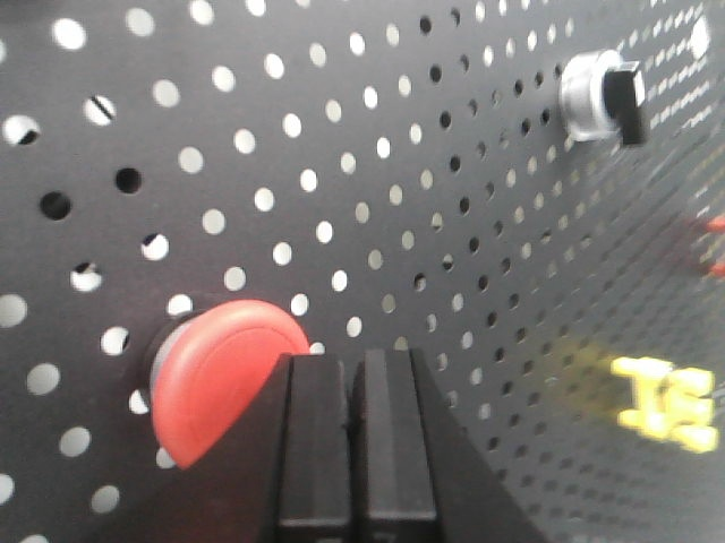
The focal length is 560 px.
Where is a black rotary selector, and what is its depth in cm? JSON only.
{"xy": [600, 95], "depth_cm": 23.4}
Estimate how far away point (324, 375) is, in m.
0.101
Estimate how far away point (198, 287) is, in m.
0.142
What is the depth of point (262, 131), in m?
0.149
